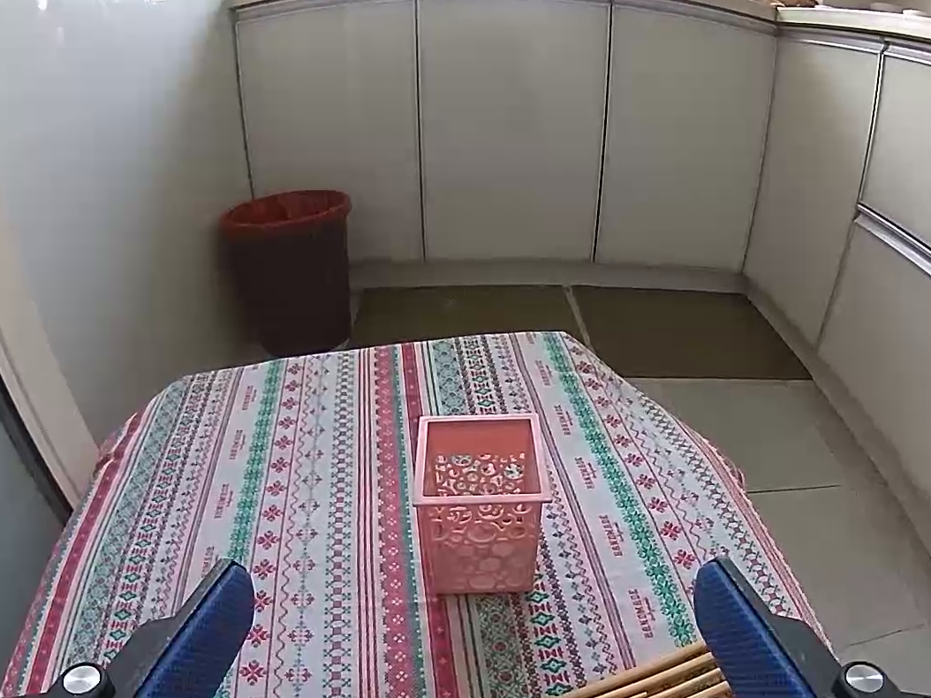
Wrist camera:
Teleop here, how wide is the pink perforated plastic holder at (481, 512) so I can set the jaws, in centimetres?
The real-world width of the pink perforated plastic holder at (481, 512) is close to 7.4 cm.
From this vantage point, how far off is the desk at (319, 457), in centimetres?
The distance from the camera to the desk at (319, 457) is 48.1 cm.
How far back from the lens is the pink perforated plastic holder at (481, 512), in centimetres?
From the lens, the pink perforated plastic holder at (481, 512) is about 31.5 cm away.
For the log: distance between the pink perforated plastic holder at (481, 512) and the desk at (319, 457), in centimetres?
The direct distance between the pink perforated plastic holder at (481, 512) and the desk at (319, 457) works out to 22.2 cm.
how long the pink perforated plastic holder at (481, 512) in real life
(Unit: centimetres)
The maximum extent of the pink perforated plastic holder at (481, 512) is roughly 12.3 cm.
